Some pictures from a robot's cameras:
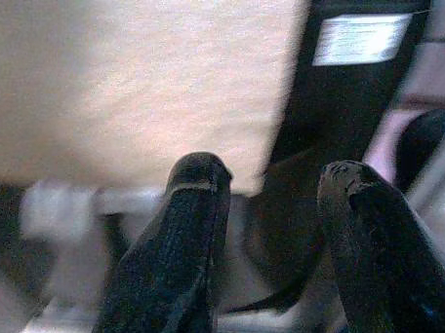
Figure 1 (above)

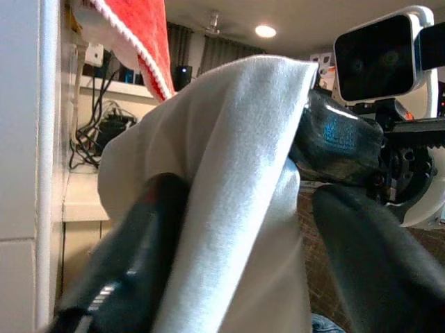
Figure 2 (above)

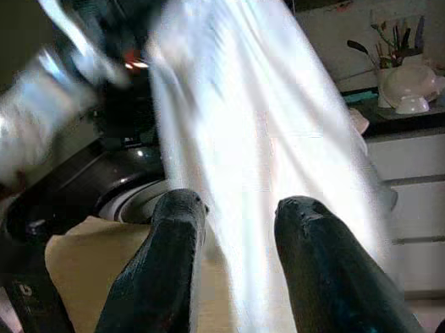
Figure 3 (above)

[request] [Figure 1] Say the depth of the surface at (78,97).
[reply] about 13.1 inches
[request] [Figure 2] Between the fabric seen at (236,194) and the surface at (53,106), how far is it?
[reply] about 9.6 inches
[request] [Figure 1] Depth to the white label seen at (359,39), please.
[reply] about 11.7 inches
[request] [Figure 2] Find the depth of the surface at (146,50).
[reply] about 13.9 inches
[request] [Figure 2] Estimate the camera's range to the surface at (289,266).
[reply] about 3.7 inches
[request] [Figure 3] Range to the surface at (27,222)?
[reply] about 22.3 inches
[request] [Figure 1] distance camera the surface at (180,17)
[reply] about 10.9 inches
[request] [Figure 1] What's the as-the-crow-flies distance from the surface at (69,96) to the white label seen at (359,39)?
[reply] about 9.5 inches
